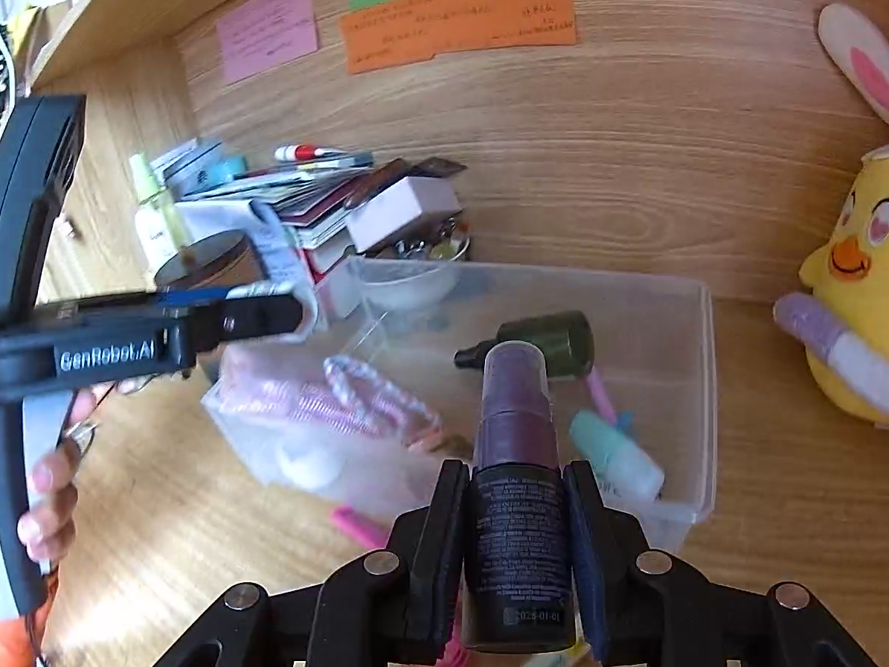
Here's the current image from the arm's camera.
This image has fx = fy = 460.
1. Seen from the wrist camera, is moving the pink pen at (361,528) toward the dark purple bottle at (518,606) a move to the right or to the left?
right
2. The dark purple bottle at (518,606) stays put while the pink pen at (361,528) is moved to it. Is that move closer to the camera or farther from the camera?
closer
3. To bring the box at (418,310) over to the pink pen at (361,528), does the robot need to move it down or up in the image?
down
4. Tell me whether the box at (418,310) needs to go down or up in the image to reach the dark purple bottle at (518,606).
down
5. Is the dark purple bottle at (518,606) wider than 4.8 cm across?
nope
